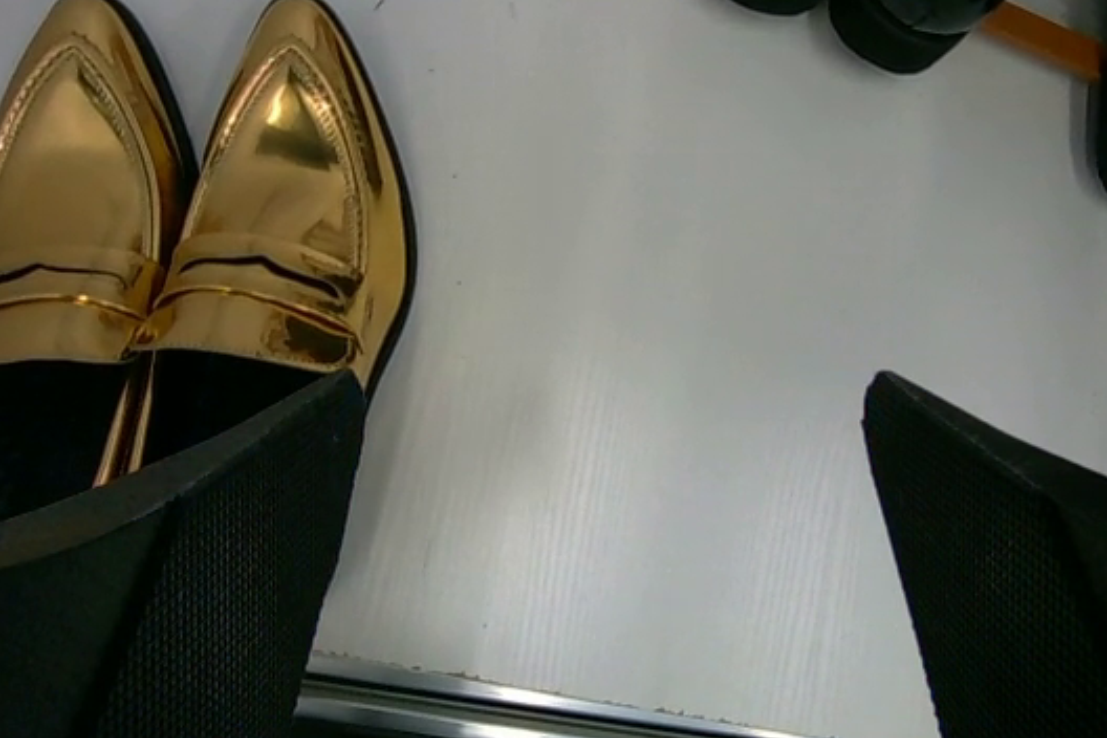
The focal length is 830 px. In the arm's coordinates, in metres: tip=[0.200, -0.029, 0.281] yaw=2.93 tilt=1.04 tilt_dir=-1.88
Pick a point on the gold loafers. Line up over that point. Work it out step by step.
Gold loafers: pixel (172, 212)
Where the gripper would land: (522, 411)
Error right in the image ~ -0.157 m
Error up in the image ~ 0.084 m
Image right, in the arm's axes = (cos(yaw), sin(yaw)) = (cos(2.93), sin(2.93)) = (-0.978, 0.210)
Image up, in the arm's axes = (-sin(yaw), cos(yaw)) = (-0.210, -0.978)
Move = error right * image right + error up * image up = -0.157 * (-0.978, 0.210) + 0.084 * (-0.210, -0.978) = (0.136, -0.115) m
New position = tip + move = (0.200, -0.029) + (0.136, -0.115) = (0.336, -0.144) m
Length of the move = sqrt(0.136**2 + (-0.115)**2) = 0.178 m
Lined up to begin with (within 0.02 m)? 0.178 >= 0.02, so no
